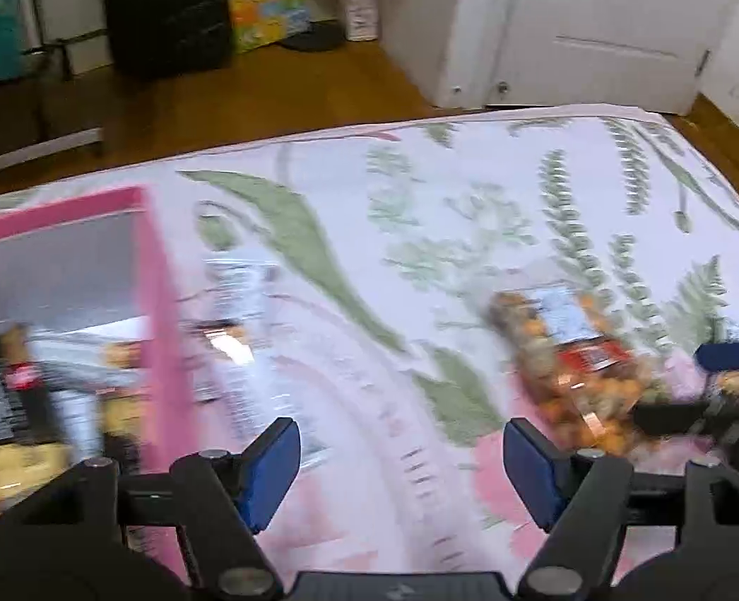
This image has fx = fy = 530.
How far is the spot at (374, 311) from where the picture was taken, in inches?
Estimated at 13.6 in.
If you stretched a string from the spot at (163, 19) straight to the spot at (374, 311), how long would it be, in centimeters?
Best guess: 129.7 cm.
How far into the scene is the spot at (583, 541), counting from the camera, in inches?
About 2.7 in.
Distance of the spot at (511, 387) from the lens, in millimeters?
I'd estimate 315 mm.
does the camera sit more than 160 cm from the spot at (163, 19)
No
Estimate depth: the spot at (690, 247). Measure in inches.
16.1 in or so.
